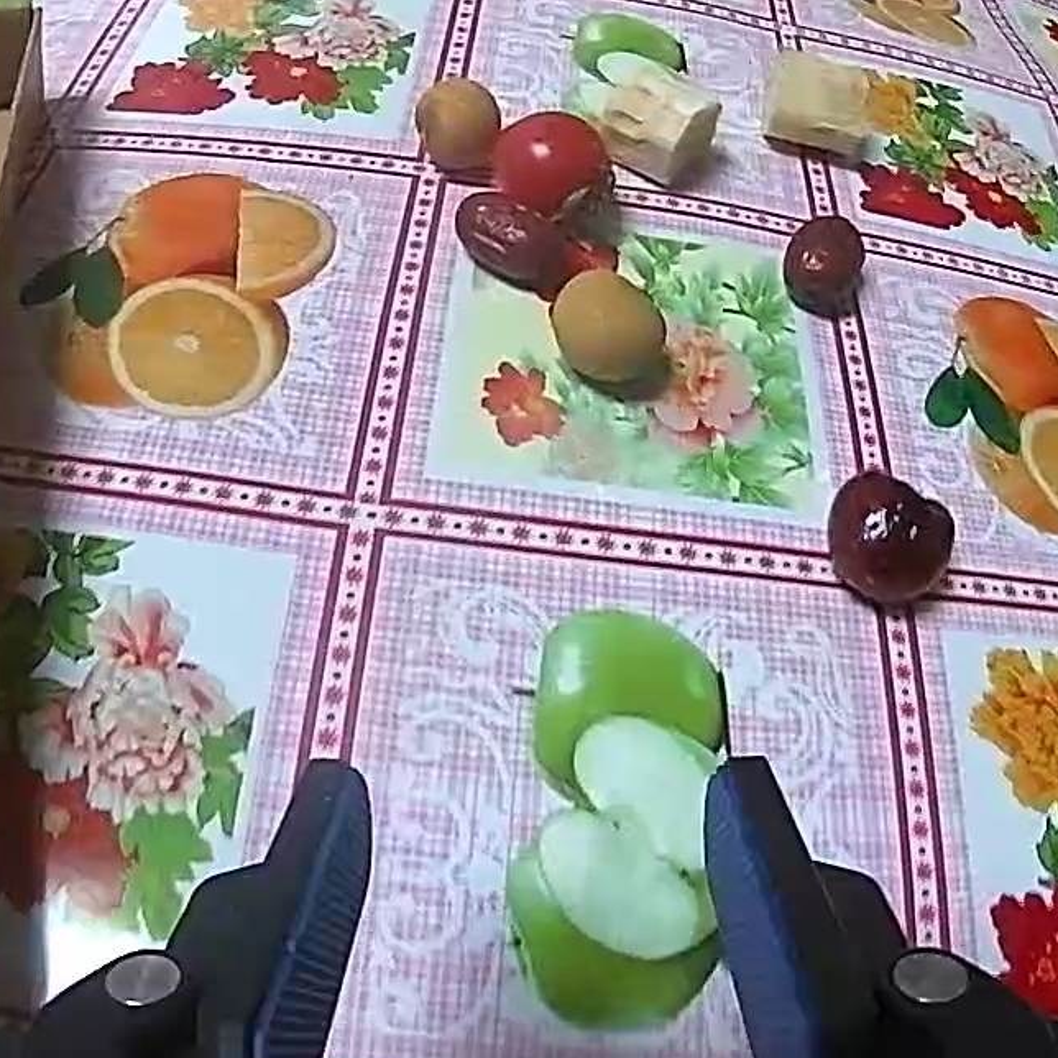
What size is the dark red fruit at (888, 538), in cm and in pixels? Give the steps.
True size: about 2.7 cm
Edge pixels: (859, 597), (913, 488)
Apparent size = sqrt((913 - 859)^2 + (597 - 488)^2) = 122 px
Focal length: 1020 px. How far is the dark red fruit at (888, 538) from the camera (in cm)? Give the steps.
Distance from the camera = focal length * true size / apparent size = 1020 * 2.7 / 122 = 22.6 cm
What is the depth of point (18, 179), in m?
0.250
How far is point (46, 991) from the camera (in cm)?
15.4
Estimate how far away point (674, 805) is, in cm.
19.2
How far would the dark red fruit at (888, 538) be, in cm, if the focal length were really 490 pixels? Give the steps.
Distance from the camera = focal length * true size / apparent size = 490 * 2.7 / 122 = 10.8 cm
